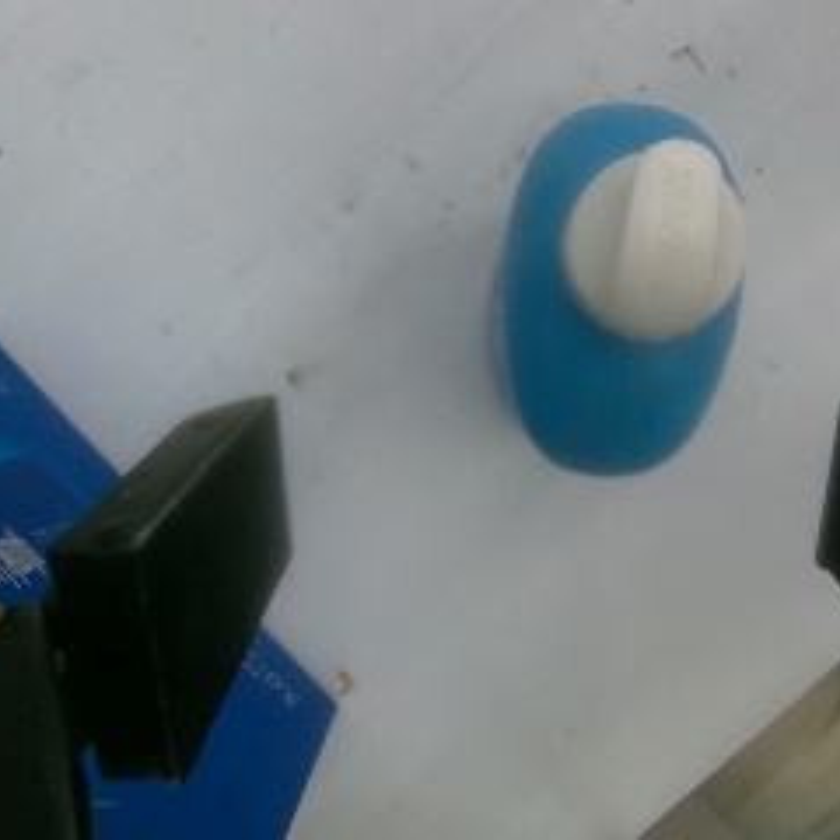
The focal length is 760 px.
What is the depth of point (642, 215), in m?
0.128
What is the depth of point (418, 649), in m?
0.336
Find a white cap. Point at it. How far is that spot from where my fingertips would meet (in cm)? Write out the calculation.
Where the fingertips would meet: at (544, 470), depth ≈ 11.4 cm
White cap: at (656, 225), depth ≈ 12.8 cm
Ahead = object depth - fingertip depth = 12.8 - 11.4 = 1.4 cm
Right of the fingertips ≈ 2.0 cm
Down from the fingertips ≈ -4.0 cm
Total distance = √(ahead² + right² + down²) = √(1.4² + 2.0² + (-4.0)²) = 4.7 cm
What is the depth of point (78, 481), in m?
0.295
